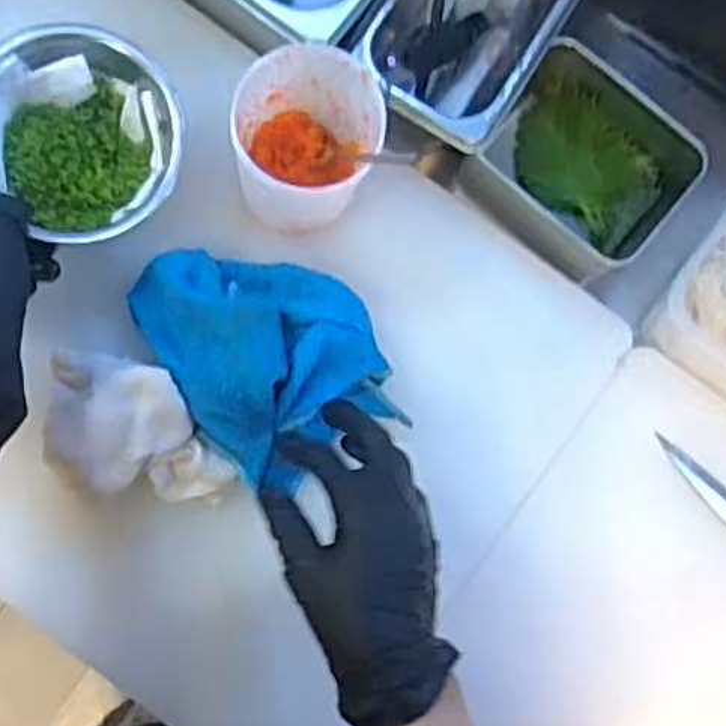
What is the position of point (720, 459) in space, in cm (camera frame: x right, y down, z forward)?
(24.2, 7.0, 65.1)

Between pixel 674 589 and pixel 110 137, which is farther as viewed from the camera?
pixel 674 589

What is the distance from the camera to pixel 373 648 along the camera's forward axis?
1.472 feet

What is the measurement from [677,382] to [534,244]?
5.35 inches

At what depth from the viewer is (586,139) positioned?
682 millimetres

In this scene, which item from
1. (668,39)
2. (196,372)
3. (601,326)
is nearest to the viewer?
(196,372)

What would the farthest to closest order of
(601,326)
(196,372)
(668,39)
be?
(668,39), (601,326), (196,372)

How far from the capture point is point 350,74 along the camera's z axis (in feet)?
1.862

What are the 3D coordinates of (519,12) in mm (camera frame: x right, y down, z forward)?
(107, -246, 697)

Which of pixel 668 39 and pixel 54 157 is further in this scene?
pixel 668 39

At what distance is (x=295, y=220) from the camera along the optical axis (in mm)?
585

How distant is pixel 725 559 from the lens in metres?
0.647

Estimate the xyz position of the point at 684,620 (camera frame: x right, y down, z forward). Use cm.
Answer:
(22.6, 18.6, 65.9)

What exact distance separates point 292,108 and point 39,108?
164 mm

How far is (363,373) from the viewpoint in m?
0.579

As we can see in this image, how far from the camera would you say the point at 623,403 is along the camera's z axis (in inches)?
25.57

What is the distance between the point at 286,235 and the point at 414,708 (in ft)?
1.084

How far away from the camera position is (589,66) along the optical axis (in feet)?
2.176

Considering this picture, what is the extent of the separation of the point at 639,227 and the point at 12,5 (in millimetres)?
483

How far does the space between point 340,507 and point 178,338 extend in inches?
6.28

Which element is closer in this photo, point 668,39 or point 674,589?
point 674,589

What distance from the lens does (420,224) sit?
0.651m

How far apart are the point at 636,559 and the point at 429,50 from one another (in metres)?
0.391
